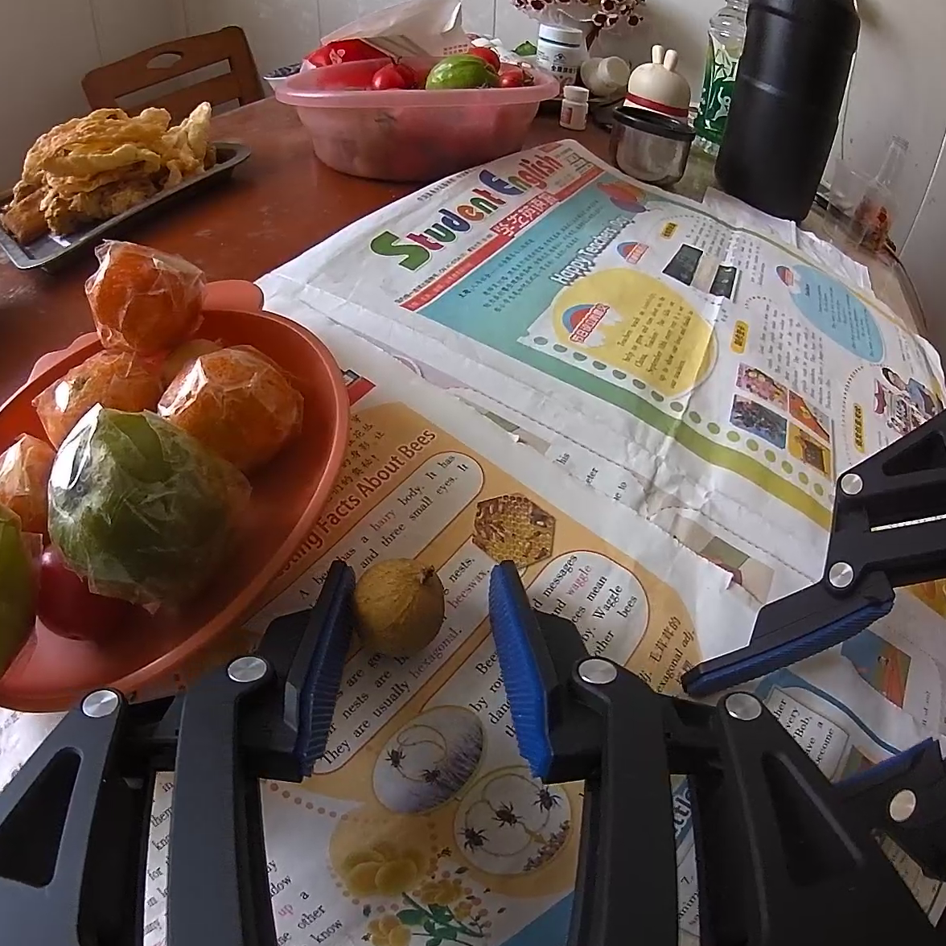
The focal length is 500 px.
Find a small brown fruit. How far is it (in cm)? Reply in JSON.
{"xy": [400, 601], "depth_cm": 10.7}
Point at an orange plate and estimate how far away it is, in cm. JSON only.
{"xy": [279, 492], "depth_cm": 13.6}
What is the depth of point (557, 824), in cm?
9.0
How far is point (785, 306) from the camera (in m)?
0.218
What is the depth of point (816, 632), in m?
0.085
